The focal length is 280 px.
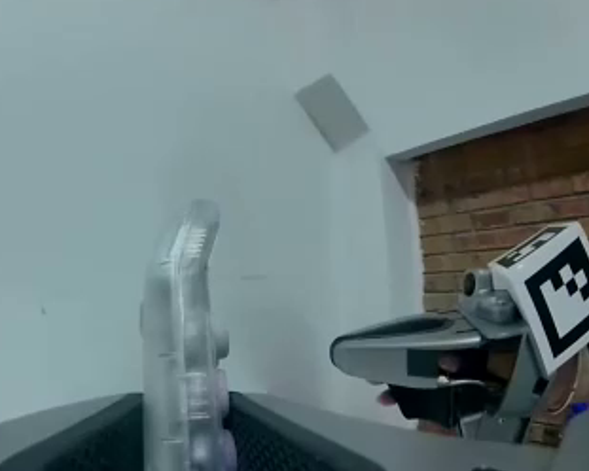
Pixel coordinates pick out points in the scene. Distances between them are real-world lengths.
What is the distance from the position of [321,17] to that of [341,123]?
1.287 feet

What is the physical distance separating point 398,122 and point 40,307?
44.07 inches

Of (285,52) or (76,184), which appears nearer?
(76,184)

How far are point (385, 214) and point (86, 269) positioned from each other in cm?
85.9

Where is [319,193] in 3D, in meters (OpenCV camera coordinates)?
(0.082, -0.135, 0.975)

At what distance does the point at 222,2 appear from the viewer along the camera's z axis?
0.82 metres

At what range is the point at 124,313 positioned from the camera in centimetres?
47.2

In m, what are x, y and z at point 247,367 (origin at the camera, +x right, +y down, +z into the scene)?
(-0.104, 0.335, 0.680)

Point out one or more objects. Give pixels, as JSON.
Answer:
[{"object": "calculator", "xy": [188, 420]}]

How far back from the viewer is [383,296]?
927 mm

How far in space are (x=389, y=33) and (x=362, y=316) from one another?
3.225ft

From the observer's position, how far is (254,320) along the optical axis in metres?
0.71

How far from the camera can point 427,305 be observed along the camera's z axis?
1051mm

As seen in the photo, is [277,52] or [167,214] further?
[277,52]

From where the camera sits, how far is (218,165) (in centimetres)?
69.4

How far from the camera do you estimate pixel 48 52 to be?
406 mm

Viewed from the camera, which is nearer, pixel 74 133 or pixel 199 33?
pixel 74 133

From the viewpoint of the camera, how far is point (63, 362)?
1.217 ft
